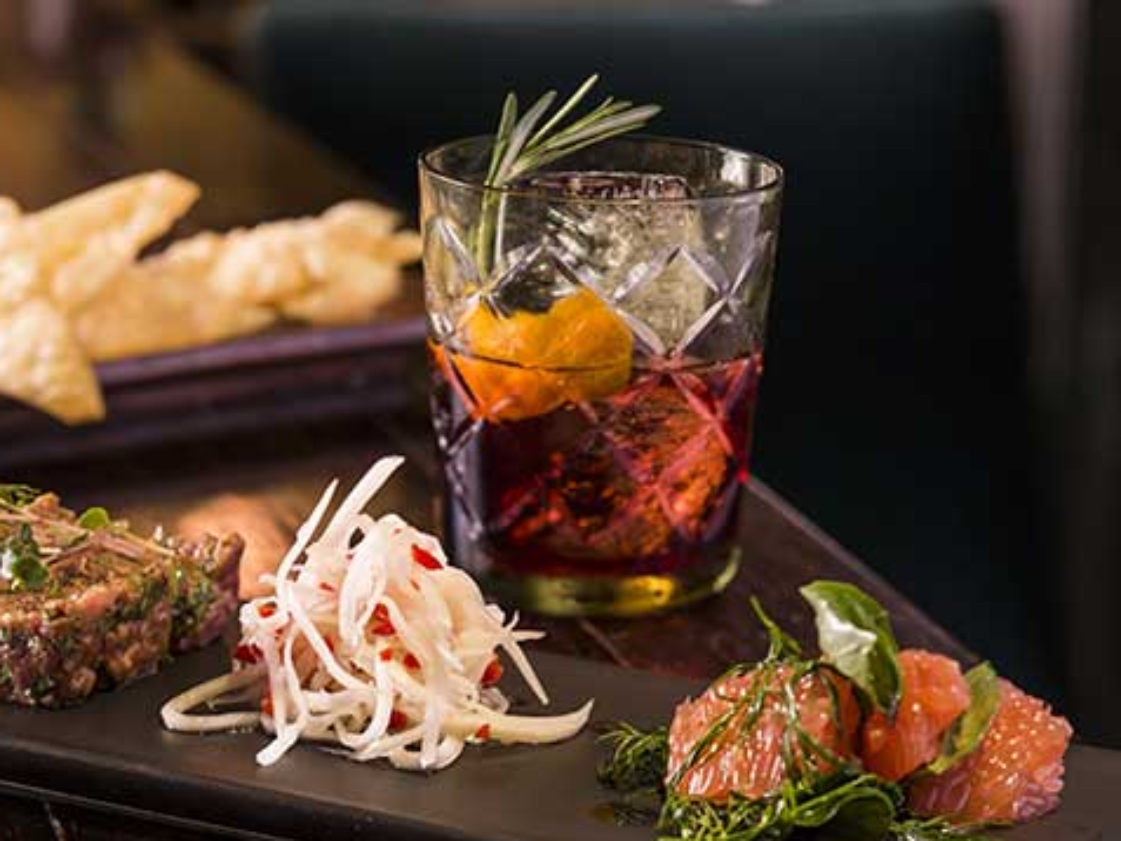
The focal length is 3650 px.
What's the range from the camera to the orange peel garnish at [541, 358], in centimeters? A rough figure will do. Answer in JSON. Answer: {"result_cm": 88}
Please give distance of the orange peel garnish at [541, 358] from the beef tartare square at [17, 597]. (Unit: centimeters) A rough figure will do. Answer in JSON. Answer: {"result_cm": 15}
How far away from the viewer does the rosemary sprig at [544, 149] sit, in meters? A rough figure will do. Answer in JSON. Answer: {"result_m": 0.88}
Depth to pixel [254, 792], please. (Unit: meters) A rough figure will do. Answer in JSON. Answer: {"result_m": 0.76}
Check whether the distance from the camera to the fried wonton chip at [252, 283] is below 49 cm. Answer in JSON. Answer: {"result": false}
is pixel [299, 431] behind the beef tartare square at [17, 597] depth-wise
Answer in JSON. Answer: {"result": true}
